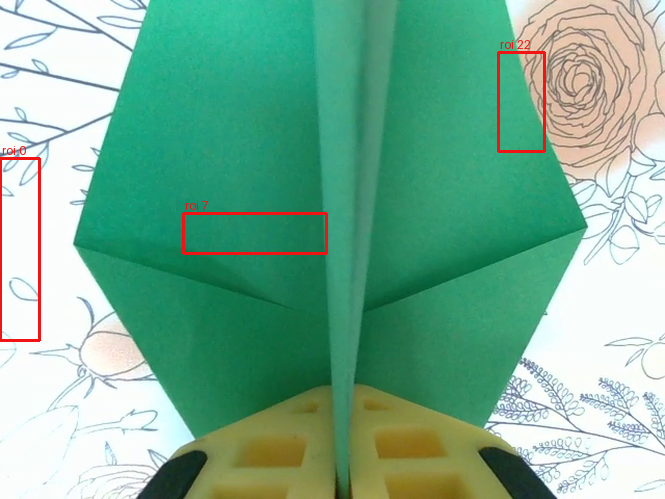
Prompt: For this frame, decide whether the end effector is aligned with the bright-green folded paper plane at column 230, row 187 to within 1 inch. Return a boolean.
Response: false

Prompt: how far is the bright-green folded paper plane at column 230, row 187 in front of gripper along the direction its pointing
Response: approx. 0.4 inches

